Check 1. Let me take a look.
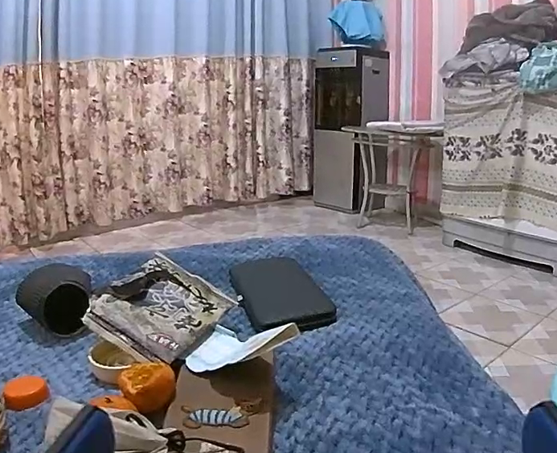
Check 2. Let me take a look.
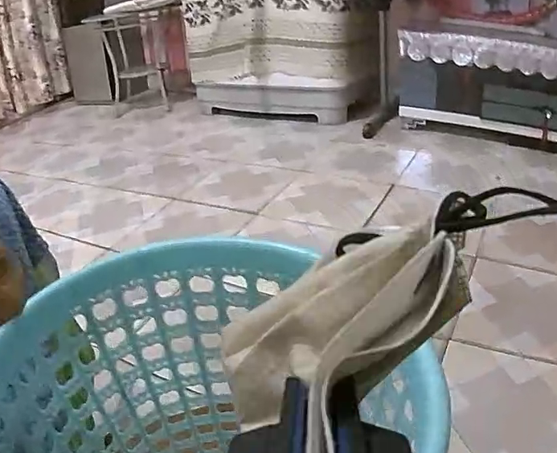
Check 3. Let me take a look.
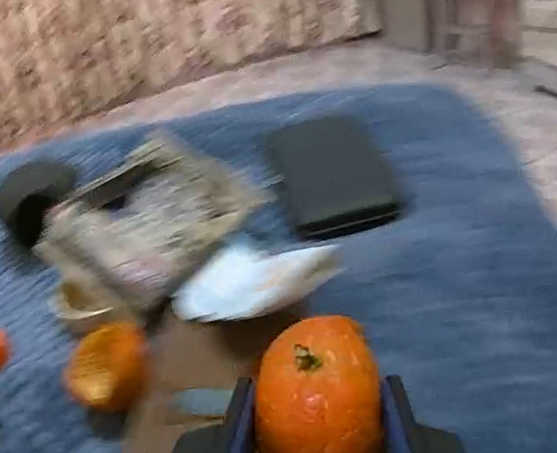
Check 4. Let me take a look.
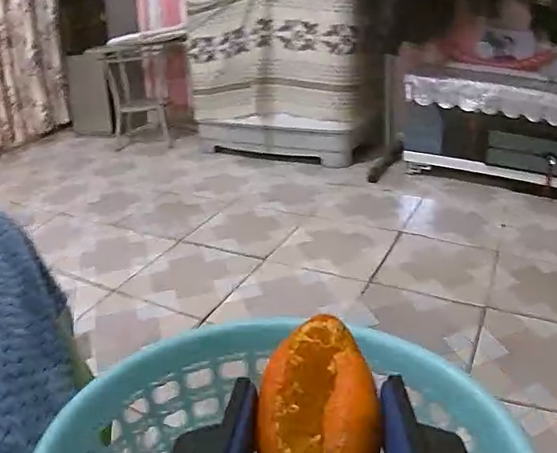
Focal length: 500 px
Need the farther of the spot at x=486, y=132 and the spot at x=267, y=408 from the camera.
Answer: The spot at x=486, y=132
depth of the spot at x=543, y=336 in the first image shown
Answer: 1.42 m
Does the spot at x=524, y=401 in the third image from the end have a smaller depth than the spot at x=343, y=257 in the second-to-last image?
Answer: No
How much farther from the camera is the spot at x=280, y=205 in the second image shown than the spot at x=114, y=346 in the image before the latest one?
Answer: 1.24 m
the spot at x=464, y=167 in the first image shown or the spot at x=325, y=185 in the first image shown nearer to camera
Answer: The spot at x=464, y=167 in the first image shown
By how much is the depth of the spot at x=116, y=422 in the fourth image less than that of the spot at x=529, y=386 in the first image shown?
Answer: 0.89 m
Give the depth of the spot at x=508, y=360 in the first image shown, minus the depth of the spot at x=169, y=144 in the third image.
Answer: 0.97 m
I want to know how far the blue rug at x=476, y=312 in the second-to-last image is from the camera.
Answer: 0.24 m
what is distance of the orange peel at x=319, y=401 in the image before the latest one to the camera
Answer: 0.10 m
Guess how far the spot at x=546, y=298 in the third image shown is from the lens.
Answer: 0.24 m
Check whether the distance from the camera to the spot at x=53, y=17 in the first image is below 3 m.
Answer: Yes
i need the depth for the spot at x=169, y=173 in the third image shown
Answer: 0.32 m
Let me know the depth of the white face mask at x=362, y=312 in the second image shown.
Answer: 0.11 m
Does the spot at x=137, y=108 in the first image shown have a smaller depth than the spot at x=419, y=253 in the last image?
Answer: No
